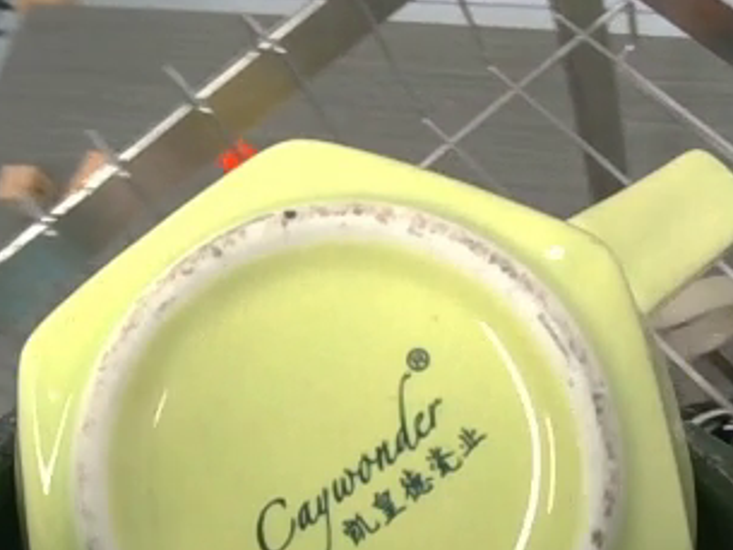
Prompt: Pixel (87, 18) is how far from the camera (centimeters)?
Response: Maybe 93.8 centimeters.

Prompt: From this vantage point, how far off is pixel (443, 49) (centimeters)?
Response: 80.2 centimeters from the camera.

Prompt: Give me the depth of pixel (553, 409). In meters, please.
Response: 0.092 meters.

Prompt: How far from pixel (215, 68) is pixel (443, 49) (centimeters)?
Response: roughly 19.3 centimeters

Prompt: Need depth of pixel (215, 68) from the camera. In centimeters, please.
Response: The camera is 86.3 centimeters from pixel (215, 68).

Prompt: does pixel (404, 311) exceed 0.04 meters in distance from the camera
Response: yes

